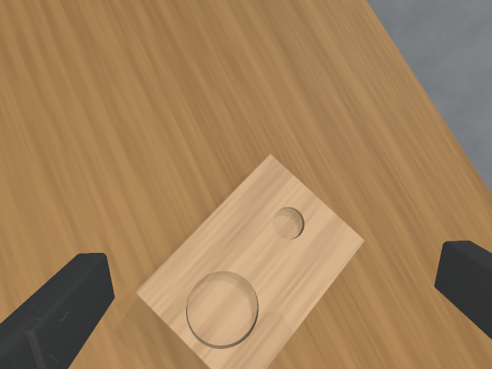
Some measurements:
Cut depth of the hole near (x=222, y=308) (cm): 0.5
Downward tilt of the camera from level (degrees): 76
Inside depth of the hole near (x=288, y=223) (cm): 0.4
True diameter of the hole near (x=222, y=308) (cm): 3.7
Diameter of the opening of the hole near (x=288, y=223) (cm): 1.8
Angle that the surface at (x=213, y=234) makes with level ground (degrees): 0
